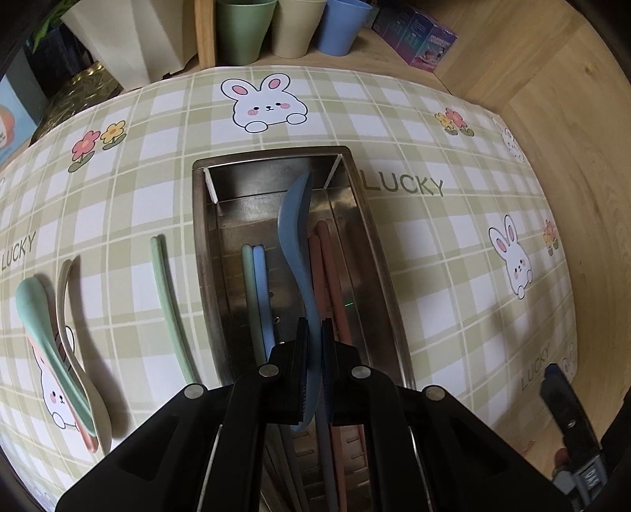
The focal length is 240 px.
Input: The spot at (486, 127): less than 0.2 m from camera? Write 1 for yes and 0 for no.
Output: 0
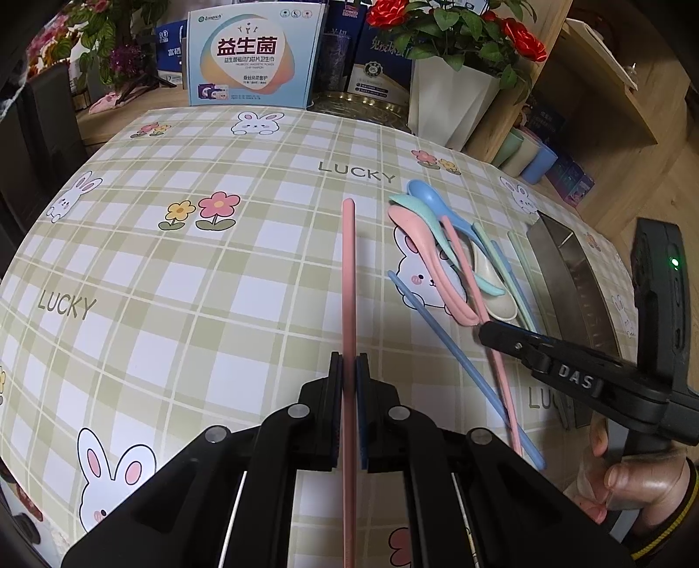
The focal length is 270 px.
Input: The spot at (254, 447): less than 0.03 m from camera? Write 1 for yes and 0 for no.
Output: 0
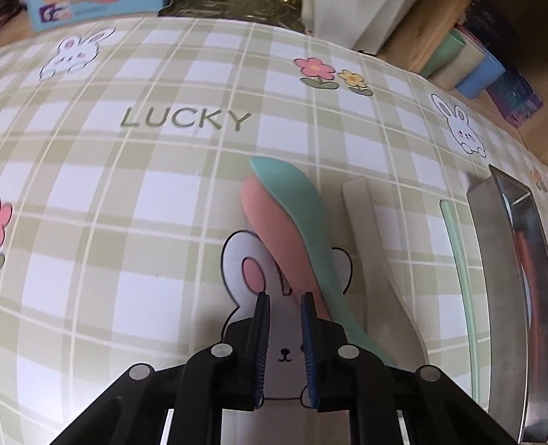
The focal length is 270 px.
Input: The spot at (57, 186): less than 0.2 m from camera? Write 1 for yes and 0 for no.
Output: 1
